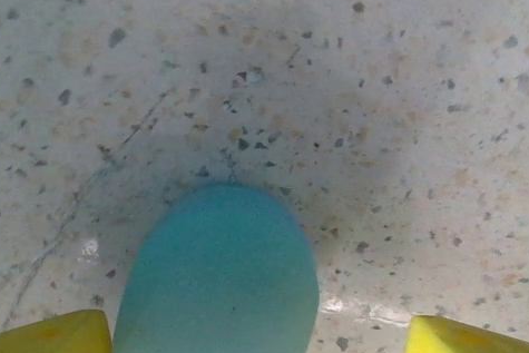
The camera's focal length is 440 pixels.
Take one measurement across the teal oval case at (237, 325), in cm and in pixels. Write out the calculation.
Real span ≈ 4.3 cm
Edge pixels: (126, 288), (306, 348)
Span in the image = sqrt((306 - 126)^2 + (348 - 288)^2) = 190 px
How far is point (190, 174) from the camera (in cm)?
10.6
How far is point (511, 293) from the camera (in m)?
0.114
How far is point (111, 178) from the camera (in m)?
0.107
